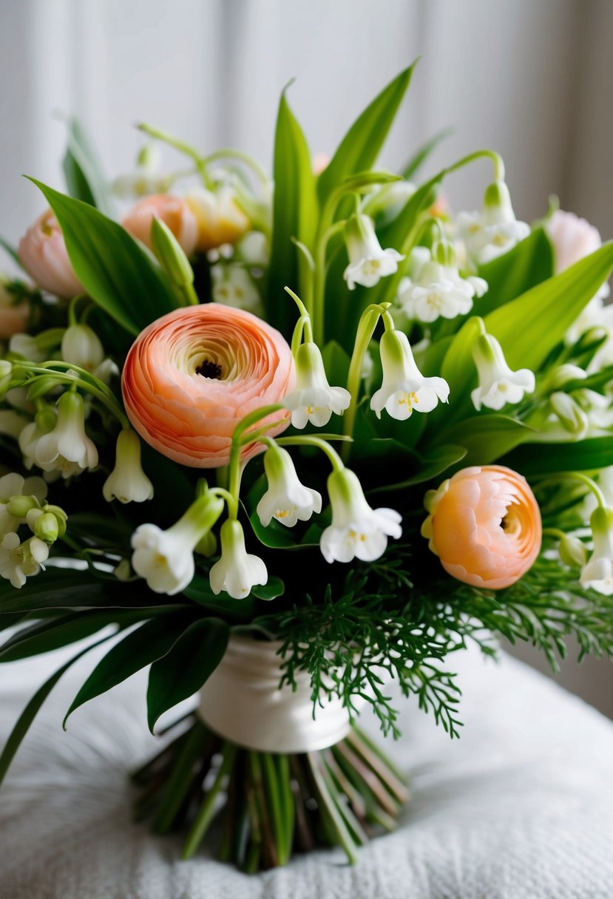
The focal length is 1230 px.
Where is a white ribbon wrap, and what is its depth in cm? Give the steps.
Pixel: (266, 704)
Edges: (212, 674), (341, 739)
Size in pixels = √((341 - 212)² + (739 - 674)²) = 144 px
Physical size ≈ 5.8 cm
Depth = focal length × physical size / size in pixels = 1230 × 5.8 / 144 = 49.5 cm
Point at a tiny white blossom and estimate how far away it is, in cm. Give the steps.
Pixel: (356, 523)
Edges: (340, 470), (367, 561)
Size in pixels = √((367 - 340)² + (561 - 470)²) = 95 px
Physical size ≈ 2.8 cm
Depth = focal length × physical size / size in pixels = 1230 × 2.8 / 95 = 36.3 cm
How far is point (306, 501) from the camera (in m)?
0.363
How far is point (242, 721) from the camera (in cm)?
49.8
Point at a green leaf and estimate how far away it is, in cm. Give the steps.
Pixel: (290, 217)
Edges: (286, 88), (286, 336)
Size in pixels = 336 - 88 = 248 px
Physical size ≈ 9.5 cm
Depth = focal length × physical size / size in pixels = 1230 × 9.5 / 248 = 47.1 cm
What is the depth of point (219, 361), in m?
0.390
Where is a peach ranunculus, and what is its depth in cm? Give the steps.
Pixel: (205, 380)
Edges: (133, 423), (282, 337)
Size in pixels = √((282 - 133)² + (423 - 337)²) = 172 px
Physical size ≈ 5.3 cm
Depth = focal length × physical size / size in pixels = 1230 × 5.3 / 172 = 37.9 cm
